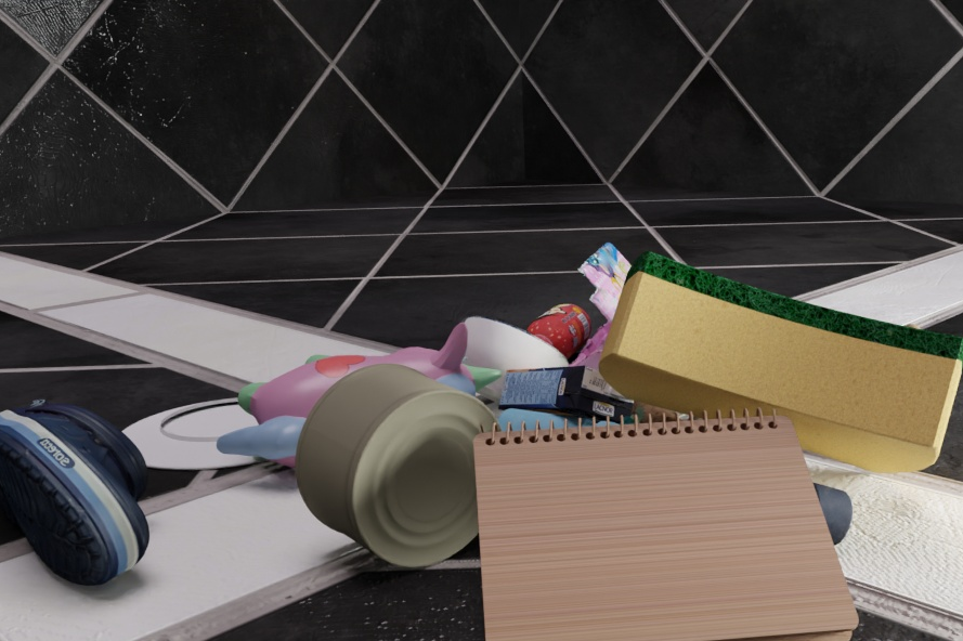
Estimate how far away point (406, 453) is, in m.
0.651
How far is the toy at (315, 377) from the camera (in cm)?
86.1
